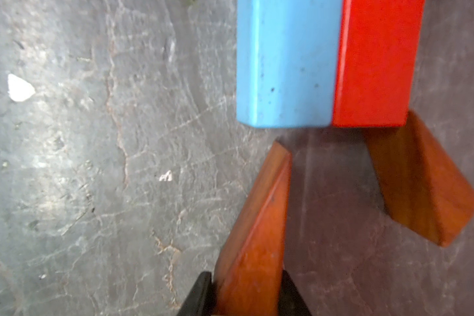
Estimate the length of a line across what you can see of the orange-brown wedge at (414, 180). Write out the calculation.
Real size ~ 3.8 cm
Edges: (384, 203), (448, 155)
Size in the image = sqrt((448 - 384)**2 + (203 - 155)**2) = 80 px
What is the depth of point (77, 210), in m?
0.09
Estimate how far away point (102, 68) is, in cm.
8.4
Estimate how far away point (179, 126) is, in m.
0.09
